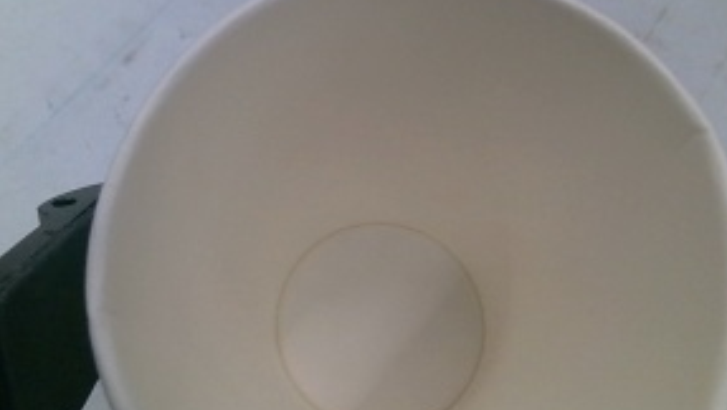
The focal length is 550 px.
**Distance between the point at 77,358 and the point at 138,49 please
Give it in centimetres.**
13.0 centimetres

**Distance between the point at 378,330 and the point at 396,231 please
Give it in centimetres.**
2.4 centimetres

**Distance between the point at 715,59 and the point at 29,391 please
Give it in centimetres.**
20.2 centimetres

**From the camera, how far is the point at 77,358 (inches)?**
2.9 inches

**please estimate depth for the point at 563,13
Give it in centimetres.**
7.6 centimetres

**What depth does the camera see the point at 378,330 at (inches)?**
5.1 inches

